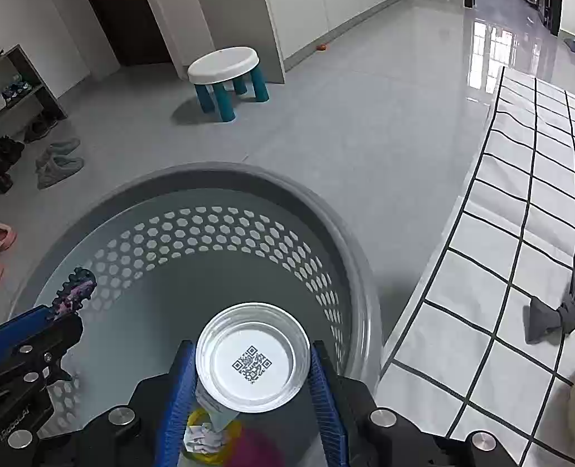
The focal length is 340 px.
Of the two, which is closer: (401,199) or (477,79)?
(401,199)

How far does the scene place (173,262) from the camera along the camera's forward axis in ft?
1.03

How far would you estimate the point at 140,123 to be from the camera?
1.33 metres

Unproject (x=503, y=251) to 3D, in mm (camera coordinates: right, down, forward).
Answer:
(139, 7, 188)

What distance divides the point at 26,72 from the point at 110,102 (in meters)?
0.60

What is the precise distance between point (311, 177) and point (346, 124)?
278mm

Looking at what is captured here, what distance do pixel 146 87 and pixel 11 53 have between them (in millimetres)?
917

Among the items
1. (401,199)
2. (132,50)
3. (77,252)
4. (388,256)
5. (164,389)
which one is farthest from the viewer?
(132,50)

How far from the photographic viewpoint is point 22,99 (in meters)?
1.38

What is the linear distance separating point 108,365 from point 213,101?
1.17 meters

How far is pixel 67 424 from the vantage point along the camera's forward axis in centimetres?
19.6

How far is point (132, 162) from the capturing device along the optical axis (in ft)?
3.75

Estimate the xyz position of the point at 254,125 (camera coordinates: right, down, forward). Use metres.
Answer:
(-0.106, -0.375, 1.141)

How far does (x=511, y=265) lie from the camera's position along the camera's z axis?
0.592 ft

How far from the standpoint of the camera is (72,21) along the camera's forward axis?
1.65m

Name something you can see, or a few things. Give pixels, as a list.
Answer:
- clear plastic cup (253, 365)

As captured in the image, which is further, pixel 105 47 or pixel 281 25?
pixel 105 47

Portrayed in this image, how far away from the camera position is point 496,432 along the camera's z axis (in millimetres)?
124
